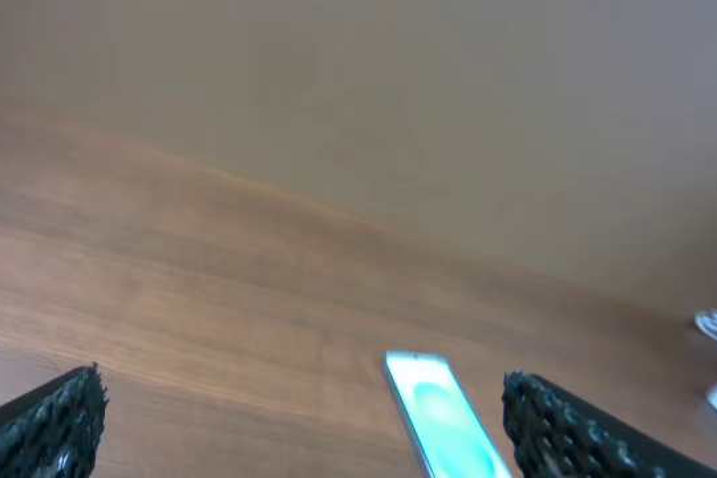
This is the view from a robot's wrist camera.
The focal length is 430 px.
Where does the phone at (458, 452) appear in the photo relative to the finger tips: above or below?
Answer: below
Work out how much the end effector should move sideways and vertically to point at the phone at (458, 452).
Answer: right: 109 millimeters and down: 210 millimeters
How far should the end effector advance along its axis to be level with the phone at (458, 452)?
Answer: about 147 millimeters
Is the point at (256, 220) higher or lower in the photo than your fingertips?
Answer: higher
